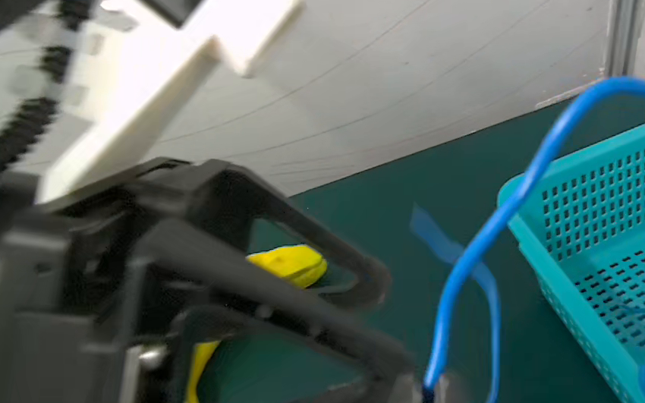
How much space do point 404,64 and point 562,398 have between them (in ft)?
1.250

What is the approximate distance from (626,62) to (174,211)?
72.7cm

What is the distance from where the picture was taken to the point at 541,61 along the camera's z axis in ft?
2.161

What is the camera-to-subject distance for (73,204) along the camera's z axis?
0.528 feet

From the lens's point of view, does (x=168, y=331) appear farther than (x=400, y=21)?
No

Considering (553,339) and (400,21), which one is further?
(400,21)

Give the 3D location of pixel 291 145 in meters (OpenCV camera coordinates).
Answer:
(-0.032, -0.068, 0.646)

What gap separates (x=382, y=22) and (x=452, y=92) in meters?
0.143

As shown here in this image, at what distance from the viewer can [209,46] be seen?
15.4 cm

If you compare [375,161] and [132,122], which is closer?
[132,122]

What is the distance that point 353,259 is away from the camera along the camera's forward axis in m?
0.221

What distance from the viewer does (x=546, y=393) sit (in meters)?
0.411

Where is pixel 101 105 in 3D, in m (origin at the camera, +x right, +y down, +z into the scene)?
(-0.061, -0.027, 0.159)

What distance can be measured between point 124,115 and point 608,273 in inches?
18.02

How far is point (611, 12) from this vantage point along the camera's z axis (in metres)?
0.637

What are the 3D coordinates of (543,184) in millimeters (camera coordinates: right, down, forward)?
(196, -13, 428)

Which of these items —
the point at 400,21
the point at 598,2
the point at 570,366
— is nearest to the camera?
the point at 570,366

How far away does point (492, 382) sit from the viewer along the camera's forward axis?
1.394 ft

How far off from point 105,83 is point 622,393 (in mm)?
393

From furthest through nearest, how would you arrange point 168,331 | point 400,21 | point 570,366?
point 400,21 > point 570,366 > point 168,331

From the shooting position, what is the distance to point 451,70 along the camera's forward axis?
63.4cm

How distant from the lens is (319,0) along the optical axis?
546 millimetres

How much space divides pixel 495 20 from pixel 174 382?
585 mm
